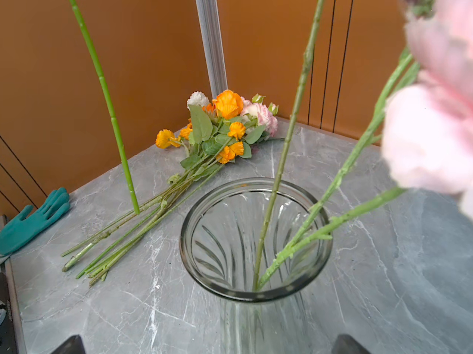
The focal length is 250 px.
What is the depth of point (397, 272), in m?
0.350
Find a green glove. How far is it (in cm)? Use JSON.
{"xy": [24, 227], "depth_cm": 56.3}
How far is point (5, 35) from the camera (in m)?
0.512
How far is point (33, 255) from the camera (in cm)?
51.4
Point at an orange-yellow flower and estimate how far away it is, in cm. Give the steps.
Pixel: (228, 103)
Edges: (222, 93), (237, 115)
Apparent size = √((237 − 222)² + (115 − 93)²) = 27 px
Real size ≈ 5.8 cm
Depth = focal length × real size ÷ apparent size = 250 × 5.8 ÷ 27 = 53.7 cm
